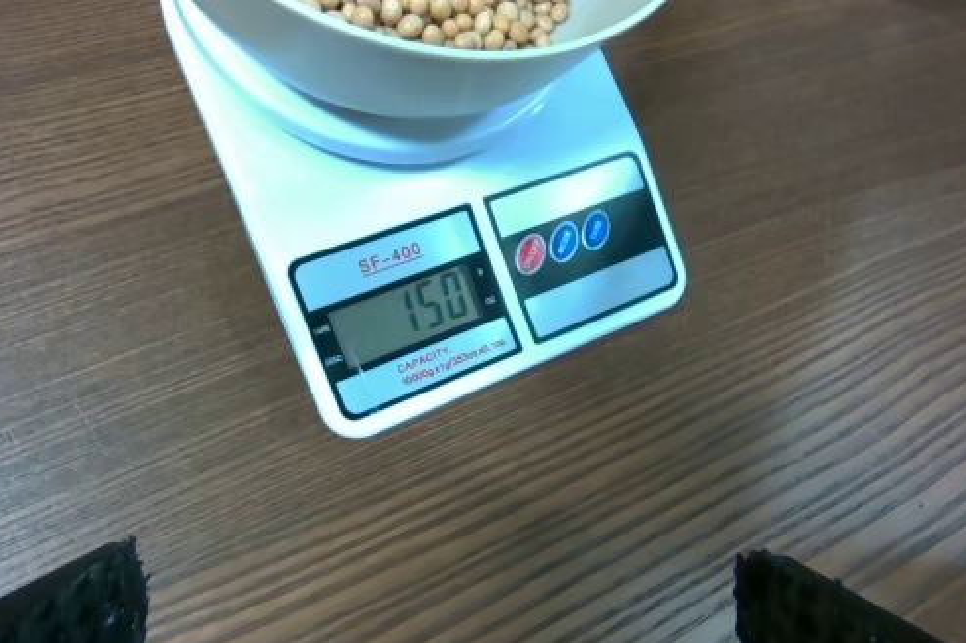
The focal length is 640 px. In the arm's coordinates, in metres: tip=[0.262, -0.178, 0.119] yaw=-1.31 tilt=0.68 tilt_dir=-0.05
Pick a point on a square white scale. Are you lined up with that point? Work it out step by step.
Square white scale: pixel (584, 267)
Going straight down, the gripper lands at: (364, 521)
Offset right in the picture ~ 0.076 m
Offset up in the picture ~ 0.092 m
Picture right, in the arm's axes = (cos(yaw), sin(yaw)) = (cos(-1.31), sin(-1.31)) = (0.258, -0.966)
Picture up, in the arm's axes = (-sin(yaw), cos(yaw)) = (0.966, 0.258)
Move = offset right * picture right + offset up * picture up = 0.076 * (0.258, -0.966) + 0.092 * (0.966, 0.258) = (0.108, -0.050) m
Target = tip + move = (0.262, -0.178) + (0.108, -0.050) = (0.370, -0.228) m
Distance to move = sqrt(0.108**2 + (-0.050)**2) = 0.119 m
Lined up (within 0.02 m)? 0.119 >= 0.02, so no
